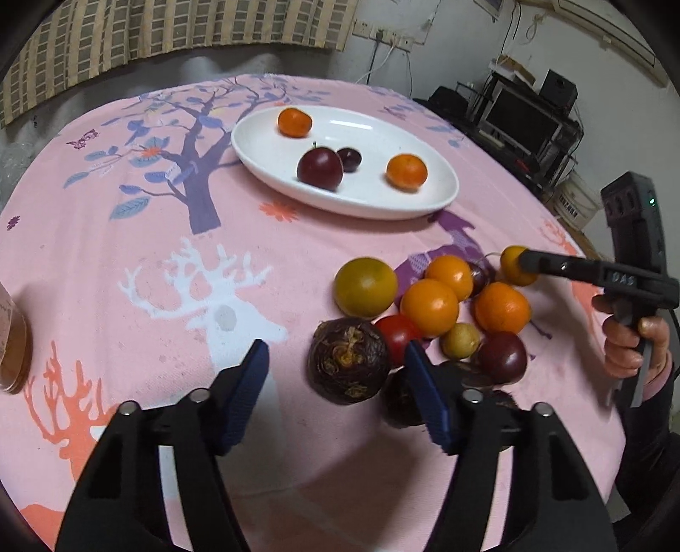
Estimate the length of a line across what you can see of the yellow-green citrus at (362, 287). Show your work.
Actual size ≈ 3.8 cm
Edge pixels: (333, 282), (396, 293)
Apparent size = √((396 - 333)² + (293 - 282)²) = 64 px
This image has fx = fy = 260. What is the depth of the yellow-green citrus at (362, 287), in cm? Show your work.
Distance = focal length × actual size / apparent size = 260 × 3.8 / 64 = 15.4 cm
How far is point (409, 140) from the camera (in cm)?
33.0
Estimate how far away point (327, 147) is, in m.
0.206
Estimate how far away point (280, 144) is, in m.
0.274
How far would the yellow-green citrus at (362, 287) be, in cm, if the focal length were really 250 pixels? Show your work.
Distance = focal length × actual size / apparent size = 250 × 3.8 / 64 = 14.8 cm
